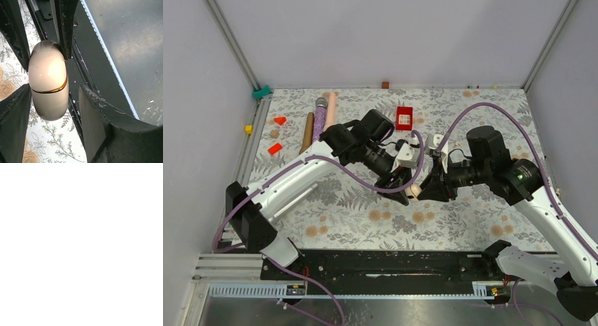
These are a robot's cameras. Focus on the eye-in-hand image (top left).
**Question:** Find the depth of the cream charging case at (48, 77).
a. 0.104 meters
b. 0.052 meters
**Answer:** a

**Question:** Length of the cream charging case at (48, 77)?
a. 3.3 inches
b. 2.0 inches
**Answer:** b

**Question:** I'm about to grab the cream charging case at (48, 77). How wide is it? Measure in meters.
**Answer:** 0.023 meters

